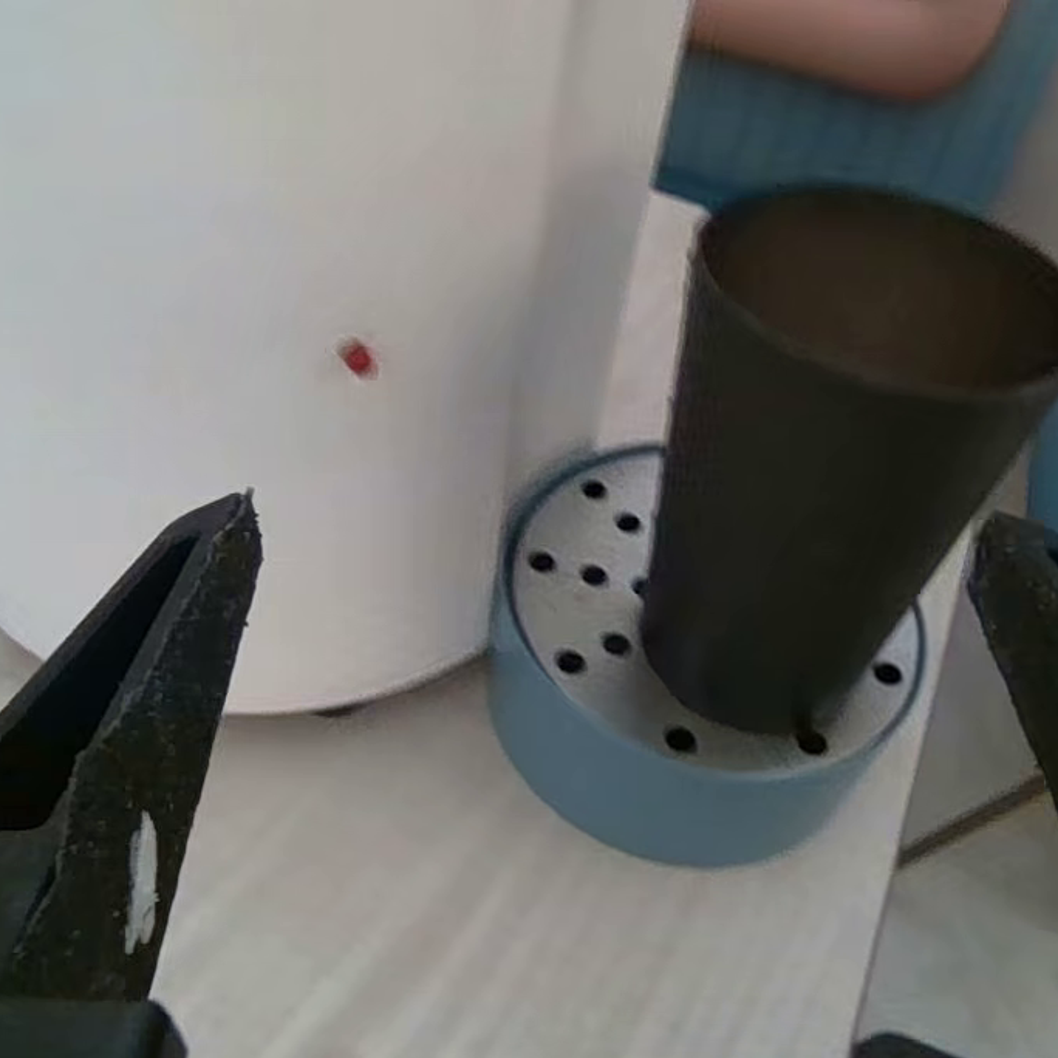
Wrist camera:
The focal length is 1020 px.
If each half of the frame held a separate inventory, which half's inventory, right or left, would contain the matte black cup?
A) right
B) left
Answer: A
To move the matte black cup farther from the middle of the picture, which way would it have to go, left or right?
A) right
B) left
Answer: A
